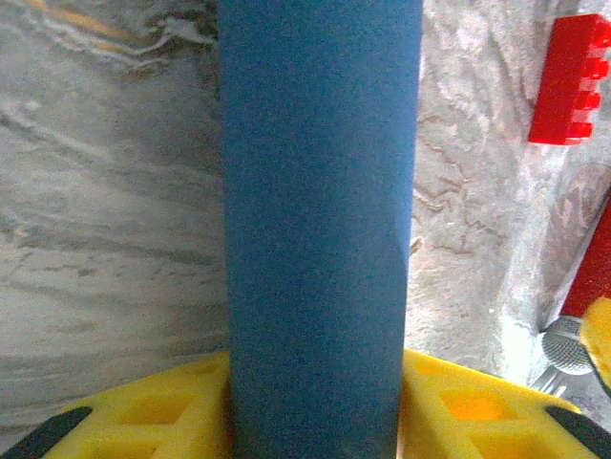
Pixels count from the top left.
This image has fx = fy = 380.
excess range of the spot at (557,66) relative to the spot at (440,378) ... 4.8 inches
